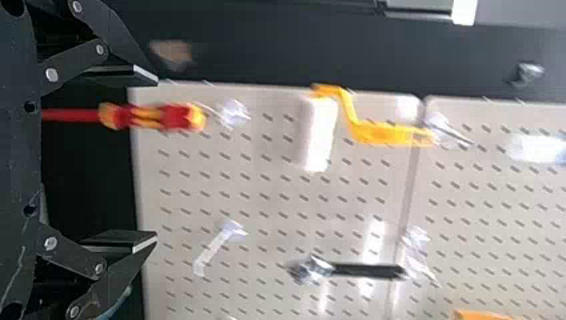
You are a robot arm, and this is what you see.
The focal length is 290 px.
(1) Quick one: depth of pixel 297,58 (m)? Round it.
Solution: 0.44
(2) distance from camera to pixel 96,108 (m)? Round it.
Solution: 0.44
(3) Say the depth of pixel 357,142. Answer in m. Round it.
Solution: 0.42
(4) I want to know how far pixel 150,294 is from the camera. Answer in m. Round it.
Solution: 0.46
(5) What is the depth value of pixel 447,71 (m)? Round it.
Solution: 0.44
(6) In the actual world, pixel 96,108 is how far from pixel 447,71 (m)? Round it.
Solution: 0.54
